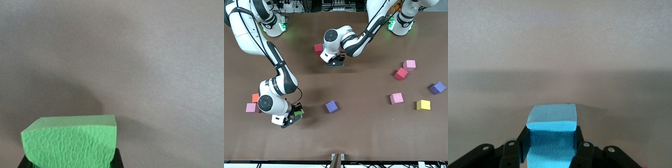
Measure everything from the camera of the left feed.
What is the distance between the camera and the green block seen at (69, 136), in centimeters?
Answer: It's roughly 13.3 cm from the lens.
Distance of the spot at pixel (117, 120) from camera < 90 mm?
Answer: no
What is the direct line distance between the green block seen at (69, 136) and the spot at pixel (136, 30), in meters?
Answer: I get 0.113 m.
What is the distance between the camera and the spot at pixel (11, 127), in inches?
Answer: About 8.7 in from the camera.
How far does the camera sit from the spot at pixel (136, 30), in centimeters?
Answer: Looks like 20.3 cm.
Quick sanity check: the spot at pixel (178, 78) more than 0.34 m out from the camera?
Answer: no
